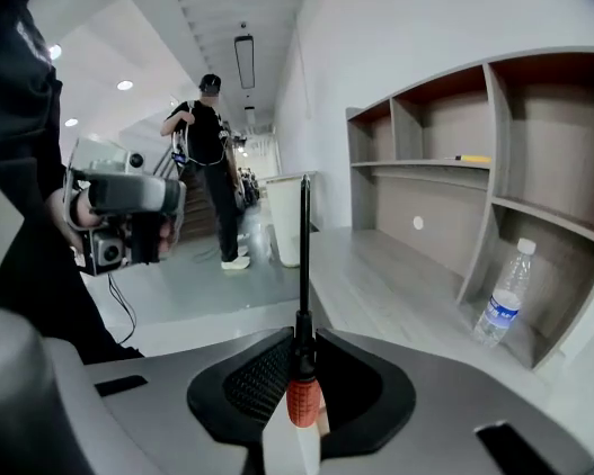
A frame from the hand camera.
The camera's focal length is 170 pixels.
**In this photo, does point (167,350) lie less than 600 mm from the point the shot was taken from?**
no

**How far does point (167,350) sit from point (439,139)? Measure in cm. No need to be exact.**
Roughly 188 cm.

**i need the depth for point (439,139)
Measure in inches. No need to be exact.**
I'd estimate 15 in.

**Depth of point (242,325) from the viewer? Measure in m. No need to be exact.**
1.03 m from the camera.

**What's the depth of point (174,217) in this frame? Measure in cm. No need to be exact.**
I'd estimate 14 cm.

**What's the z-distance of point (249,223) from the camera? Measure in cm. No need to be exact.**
Around 284 cm.

